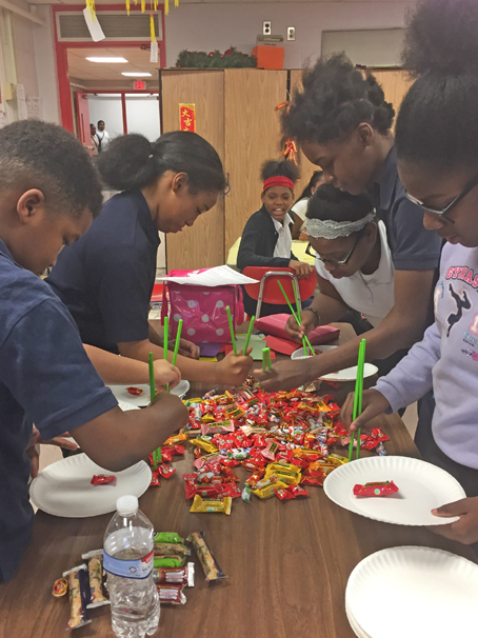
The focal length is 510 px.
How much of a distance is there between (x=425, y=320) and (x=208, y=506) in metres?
0.90

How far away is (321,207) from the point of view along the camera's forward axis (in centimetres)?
170

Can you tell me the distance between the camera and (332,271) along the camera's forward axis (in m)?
1.78

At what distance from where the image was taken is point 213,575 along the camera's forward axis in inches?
32.3

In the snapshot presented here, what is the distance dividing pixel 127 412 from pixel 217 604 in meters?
0.35

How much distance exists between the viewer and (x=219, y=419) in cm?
138

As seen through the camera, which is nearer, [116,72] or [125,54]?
[125,54]

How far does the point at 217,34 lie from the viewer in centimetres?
567

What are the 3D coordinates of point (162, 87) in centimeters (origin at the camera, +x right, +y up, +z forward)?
(-77, 233, 515)

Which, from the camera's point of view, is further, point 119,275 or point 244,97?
point 244,97

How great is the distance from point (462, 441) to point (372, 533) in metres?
0.29

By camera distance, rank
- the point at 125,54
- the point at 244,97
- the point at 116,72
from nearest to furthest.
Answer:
1. the point at 244,97
2. the point at 125,54
3. the point at 116,72

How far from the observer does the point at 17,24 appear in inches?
217

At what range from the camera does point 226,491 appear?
1.06 m

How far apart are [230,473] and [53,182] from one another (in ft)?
2.29

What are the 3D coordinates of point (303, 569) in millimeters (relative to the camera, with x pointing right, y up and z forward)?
(110, -426, 856)

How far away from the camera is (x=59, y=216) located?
0.91 metres

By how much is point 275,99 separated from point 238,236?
55.7 inches

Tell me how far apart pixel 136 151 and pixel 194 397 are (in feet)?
2.58

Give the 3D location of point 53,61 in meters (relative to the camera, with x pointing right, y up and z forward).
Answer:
(-2.20, 3.04, 6.02)

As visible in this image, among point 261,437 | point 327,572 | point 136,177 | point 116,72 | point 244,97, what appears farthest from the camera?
point 116,72

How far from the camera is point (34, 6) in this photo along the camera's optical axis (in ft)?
19.0

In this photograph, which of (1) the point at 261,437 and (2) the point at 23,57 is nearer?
(1) the point at 261,437
